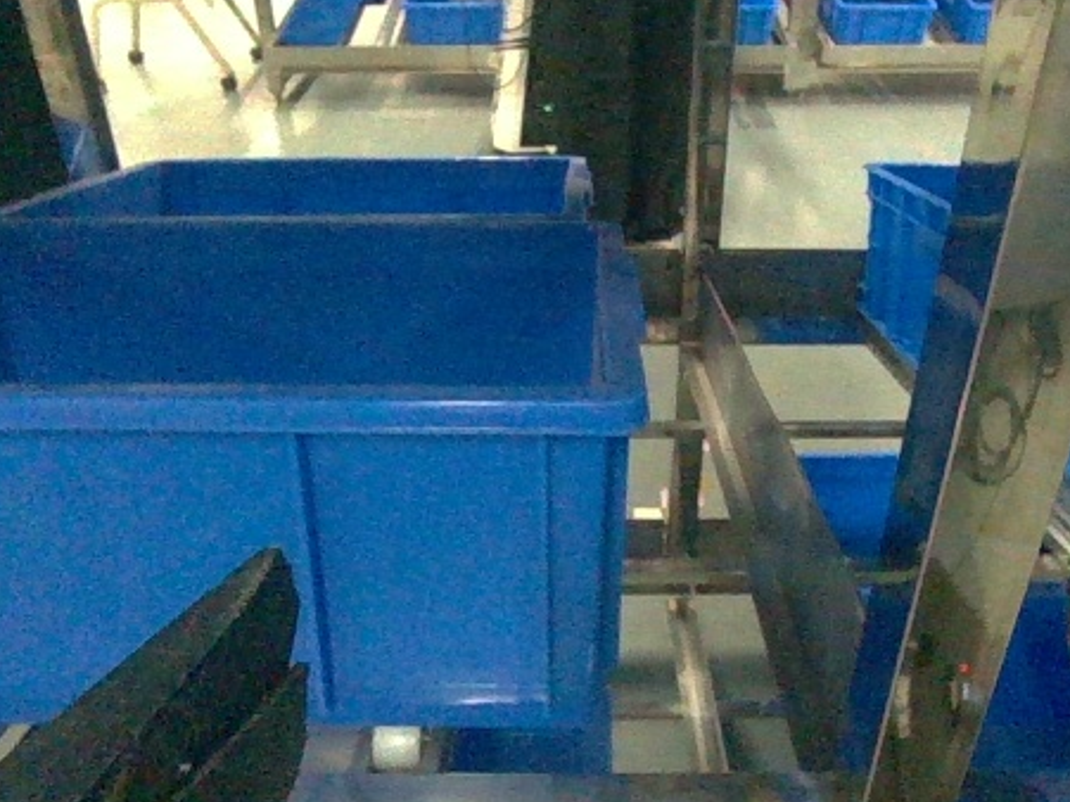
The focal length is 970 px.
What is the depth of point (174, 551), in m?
0.41
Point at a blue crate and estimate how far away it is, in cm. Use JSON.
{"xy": [60, 468], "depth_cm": 38.6}
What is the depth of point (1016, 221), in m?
0.26
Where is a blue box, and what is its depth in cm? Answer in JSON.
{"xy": [228, 188], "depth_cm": 101.7}
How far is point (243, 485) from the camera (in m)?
0.39
